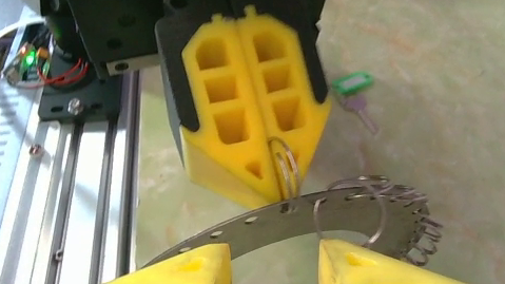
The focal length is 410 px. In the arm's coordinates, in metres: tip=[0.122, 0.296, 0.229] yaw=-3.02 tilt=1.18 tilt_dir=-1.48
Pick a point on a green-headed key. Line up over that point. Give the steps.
Green-headed key: pixel (351, 87)
Where the gripper would land: below the picture
Offset right in the picture ≈ 0.095 m
Offset up in the picture ≈ 0.253 m
Picture right, in the arm's axes = (cos(yaw), sin(yaw)) = (cos(-3.02), sin(-3.02)) = (-0.993, -0.121)
Picture up, in the arm's axes = (-sin(yaw), cos(yaw)) = (0.121, -0.993)
Move = offset right × picture right + offset up × picture up = 0.095 × (-0.993, -0.121) + 0.253 × (0.121, -0.993) = (-0.064, -0.263) m
Target = tip + move = (0.122, 0.296) + (-0.064, -0.263) = (0.058, 0.033) m
Length of the move = √((-0.064)² + (-0.263)²) = 0.271 m
Lined up to begin with (within 0.02 m)? 0.271 ≥ 0.02, so no
